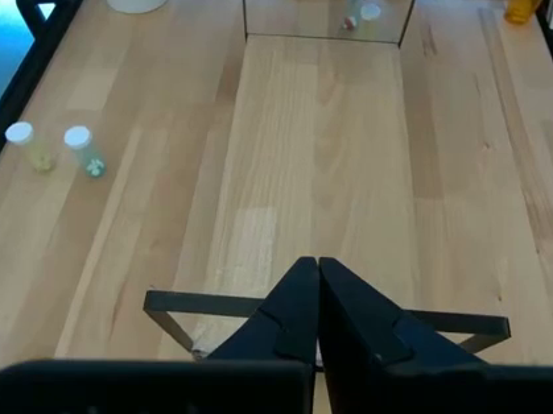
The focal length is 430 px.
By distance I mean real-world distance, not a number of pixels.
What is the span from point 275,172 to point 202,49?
0.267 metres

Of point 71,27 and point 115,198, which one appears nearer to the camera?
point 115,198

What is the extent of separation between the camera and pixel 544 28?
649 millimetres

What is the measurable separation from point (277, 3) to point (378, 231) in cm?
43.7

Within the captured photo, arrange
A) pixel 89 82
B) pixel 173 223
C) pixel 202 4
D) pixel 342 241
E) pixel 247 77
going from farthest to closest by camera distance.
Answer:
1. pixel 202 4
2. pixel 89 82
3. pixel 247 77
4. pixel 173 223
5. pixel 342 241

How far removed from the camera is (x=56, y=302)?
16.30 inches

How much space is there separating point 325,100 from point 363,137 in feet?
0.222

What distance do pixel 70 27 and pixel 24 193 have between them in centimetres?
29.1

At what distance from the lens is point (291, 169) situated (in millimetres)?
447

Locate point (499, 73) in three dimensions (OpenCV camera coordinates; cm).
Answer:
(31.3, -18.8, 59.3)

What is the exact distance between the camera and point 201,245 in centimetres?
44.9

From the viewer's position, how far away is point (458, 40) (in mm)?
628

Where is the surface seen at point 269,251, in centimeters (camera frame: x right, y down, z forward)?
(-0.6, 4.1, 39.9)

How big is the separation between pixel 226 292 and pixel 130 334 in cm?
10.5

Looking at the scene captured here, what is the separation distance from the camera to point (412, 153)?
0.516m

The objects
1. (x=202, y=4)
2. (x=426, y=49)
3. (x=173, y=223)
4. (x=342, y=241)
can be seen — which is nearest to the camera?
(x=342, y=241)

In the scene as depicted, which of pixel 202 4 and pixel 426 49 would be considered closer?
pixel 426 49

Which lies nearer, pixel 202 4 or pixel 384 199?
pixel 384 199

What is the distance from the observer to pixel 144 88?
0.564 metres

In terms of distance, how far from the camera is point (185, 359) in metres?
0.387

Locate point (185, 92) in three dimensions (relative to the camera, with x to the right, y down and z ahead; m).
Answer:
(-0.120, -0.150, 0.561)

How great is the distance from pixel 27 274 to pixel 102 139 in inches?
7.10

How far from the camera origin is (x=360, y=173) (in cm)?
44.6
